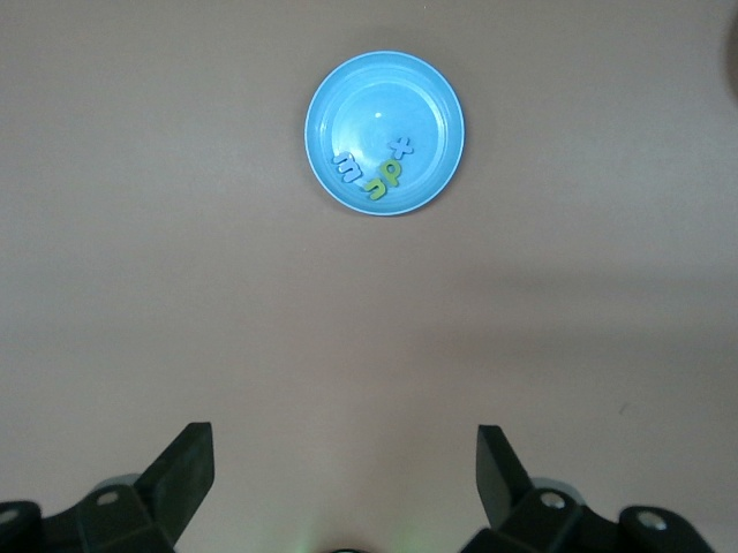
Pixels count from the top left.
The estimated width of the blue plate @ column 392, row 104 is 7.9 in.
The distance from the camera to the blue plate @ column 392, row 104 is 22.5 in.
